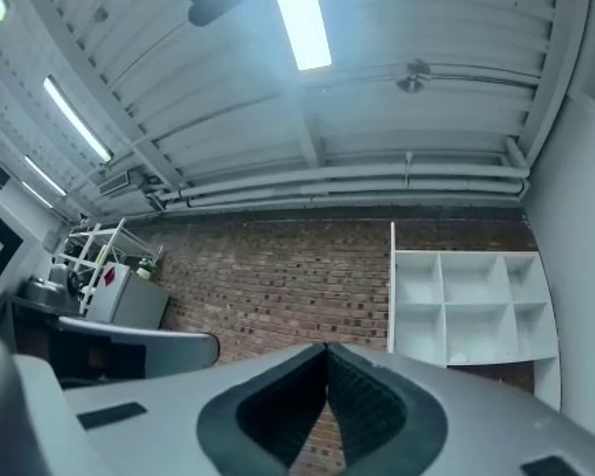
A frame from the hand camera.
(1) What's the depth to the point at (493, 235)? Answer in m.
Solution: about 1.20 m
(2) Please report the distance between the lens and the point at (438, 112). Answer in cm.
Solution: about 119 cm
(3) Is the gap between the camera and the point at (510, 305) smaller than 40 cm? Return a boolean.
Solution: false
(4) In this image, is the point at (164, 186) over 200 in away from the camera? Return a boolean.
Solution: false
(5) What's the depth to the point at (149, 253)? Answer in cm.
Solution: about 231 cm
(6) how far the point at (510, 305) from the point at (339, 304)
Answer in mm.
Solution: about 1064 mm
